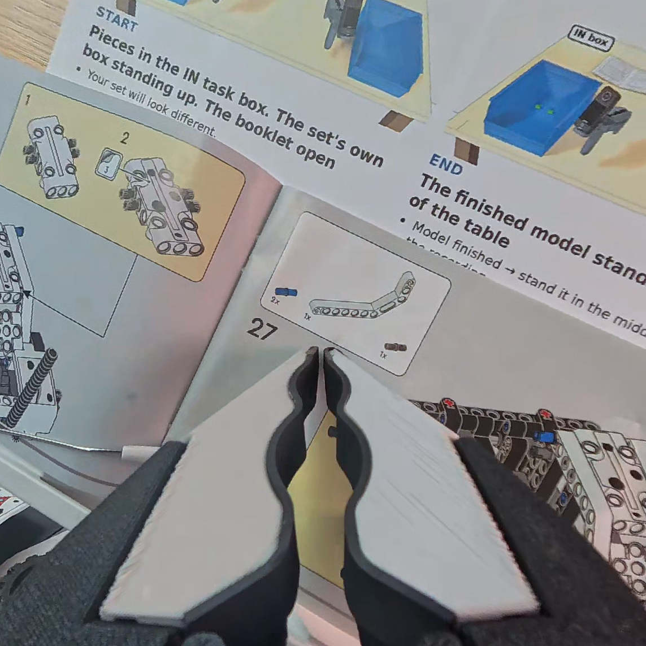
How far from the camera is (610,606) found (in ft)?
0.192

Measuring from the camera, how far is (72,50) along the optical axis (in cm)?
18.5

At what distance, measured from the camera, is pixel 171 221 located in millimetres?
157

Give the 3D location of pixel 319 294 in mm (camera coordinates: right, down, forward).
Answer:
(-1, -8, 155)

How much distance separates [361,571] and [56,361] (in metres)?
0.140

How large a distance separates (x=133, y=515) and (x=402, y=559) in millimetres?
46

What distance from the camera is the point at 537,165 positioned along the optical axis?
0.487ft

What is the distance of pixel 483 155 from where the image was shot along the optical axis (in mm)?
152

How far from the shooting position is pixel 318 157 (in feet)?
0.534

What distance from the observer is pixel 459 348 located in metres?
0.144

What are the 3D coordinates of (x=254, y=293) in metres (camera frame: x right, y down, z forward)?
(-0.023, -0.009, 0.160)

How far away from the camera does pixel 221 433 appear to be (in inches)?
3.74

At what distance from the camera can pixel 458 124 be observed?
15.5 cm

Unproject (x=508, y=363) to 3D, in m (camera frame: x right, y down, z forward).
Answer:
(0.058, 0.013, 0.141)
